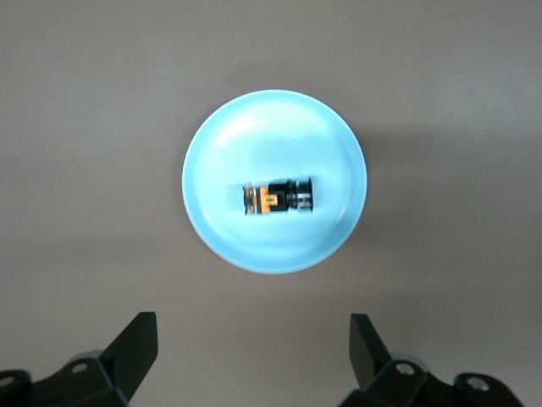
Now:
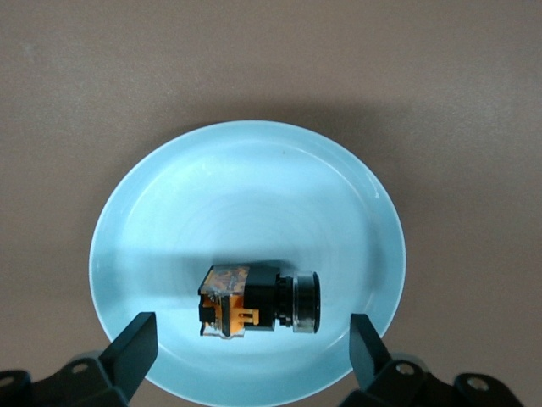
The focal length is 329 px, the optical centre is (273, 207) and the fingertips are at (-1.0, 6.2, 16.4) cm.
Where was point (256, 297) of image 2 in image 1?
[275, 189]
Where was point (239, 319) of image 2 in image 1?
[266, 202]
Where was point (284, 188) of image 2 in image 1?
[291, 132]
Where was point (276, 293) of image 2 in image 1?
[286, 188]
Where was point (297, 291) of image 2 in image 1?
[298, 187]
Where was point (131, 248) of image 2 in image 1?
[204, 174]
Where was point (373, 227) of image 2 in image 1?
[347, 155]
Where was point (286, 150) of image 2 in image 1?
[292, 109]
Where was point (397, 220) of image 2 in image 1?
[360, 150]
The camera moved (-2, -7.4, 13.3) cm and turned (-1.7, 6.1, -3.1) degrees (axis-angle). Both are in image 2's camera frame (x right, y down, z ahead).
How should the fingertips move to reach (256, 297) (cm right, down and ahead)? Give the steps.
In image 1: (275, 189)
Lens distortion: small
With the camera's turn undone = (275, 189) rotated by (1.7, -6.1, 3.1) degrees = (241, 178)
Shift in y = 178 - 297 = -119 px
Pixels from centre = 178 - 207 = -29 px
Depth = (focal length * move down - pixels from centre * move ahead) / shift = (329 * (-7.4) - (-29) * 13.3) / (-119) = (-2434.6 - (-385.7)) / (-119) = -2048.9 / (-119) = 17.2 cm
Right of the camera = (x - centre x) * depth / focal length = (256 - 273) * 17.2 / 329 = -0.9 cm
Down from the camera = (y - centre y) * depth / focal length = (297 - 207) * 17.2 / 329 = 4.7 cm
From the fingertips = (right, down, depth) - fingertips = (-0.9, 4.7, 17.2) - (-1.0, 6.2, 16.4) = (0.1, -1.5, 0.8) cm
Would closing now pinch that exact spot? maybe
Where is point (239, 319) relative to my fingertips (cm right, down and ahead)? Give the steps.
In image 1: (266, 202)
Lens distortion: small
With the camera's turn undone = (266, 202) rotated by (1.7, -6.1, 3.1) degrees = (231, 191)
Shift in y = 191 - 319 = -128 px
Pixels from centre = 191 - 207 = -16 px
Depth = (focal length * move down - pixels from centre * move ahead) / shift = (329 * (-7.4) - (-16) * 13.3) / (-128) = (-2434.6 - (-212.8)) / (-128) = -2221.8 / (-128) = 17.4 cm
Right of the camera = (x - centre x) * depth / focal length = (239 - 273) * 17.4 / 329 = -1.8 cm
Down from the camera = (y - centre y) * depth / focal length = (319 - 207) * 17.4 / 329 = 5.9 cm
From the fingertips = (right, down, depth) - fingertips = (-1.8, 5.9, 17.4) - (-1.0, 6.2, 16.4) = (-0.8, -0.3, 1.0) cm
Would closing now pinch that exact spot? maybe
